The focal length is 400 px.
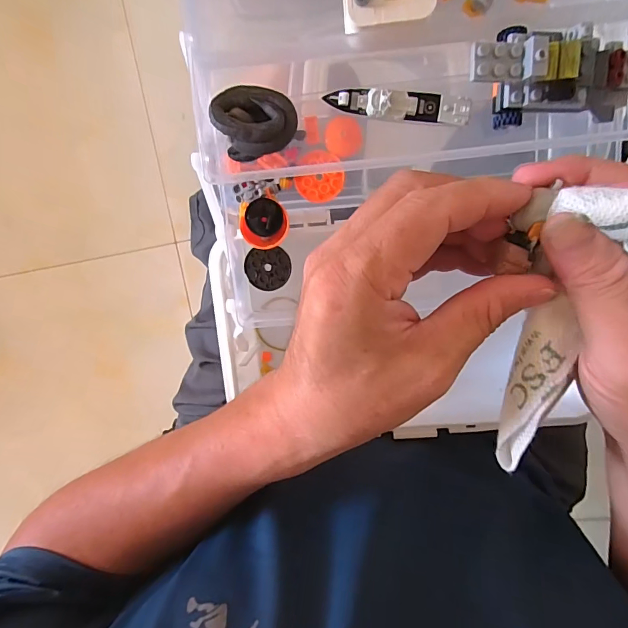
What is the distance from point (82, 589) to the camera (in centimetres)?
23.1

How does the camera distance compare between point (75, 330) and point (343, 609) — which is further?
point (75, 330)

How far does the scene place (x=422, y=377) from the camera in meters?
0.171

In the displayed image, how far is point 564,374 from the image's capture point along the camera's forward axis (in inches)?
7.34

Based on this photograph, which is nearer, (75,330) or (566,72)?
(566,72)

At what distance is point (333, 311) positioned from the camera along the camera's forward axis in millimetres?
156

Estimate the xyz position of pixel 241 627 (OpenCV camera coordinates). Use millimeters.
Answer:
(-31, 134, 172)

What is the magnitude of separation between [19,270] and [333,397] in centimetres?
101.2

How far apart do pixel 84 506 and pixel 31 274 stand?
33.47 inches

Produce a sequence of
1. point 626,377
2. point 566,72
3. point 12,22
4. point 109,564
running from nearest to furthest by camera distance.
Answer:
point 626,377 < point 566,72 < point 109,564 < point 12,22

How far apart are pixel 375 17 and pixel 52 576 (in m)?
0.345

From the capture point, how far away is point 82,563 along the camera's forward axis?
239mm

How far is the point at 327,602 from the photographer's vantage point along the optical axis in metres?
0.178

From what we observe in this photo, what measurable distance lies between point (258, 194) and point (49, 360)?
92.3cm

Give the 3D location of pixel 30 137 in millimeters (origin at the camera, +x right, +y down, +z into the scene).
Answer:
(-575, -358, 820)

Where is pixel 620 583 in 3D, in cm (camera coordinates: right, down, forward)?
(17.1, 15.0, 22.5)

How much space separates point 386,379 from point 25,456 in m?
1.137

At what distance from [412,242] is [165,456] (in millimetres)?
187

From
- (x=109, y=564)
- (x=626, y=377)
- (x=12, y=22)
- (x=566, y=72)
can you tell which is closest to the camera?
(x=626, y=377)

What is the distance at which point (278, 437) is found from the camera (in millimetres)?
196

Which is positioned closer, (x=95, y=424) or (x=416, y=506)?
(x=416, y=506)

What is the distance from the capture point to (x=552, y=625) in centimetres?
18.5

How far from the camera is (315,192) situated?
258 millimetres
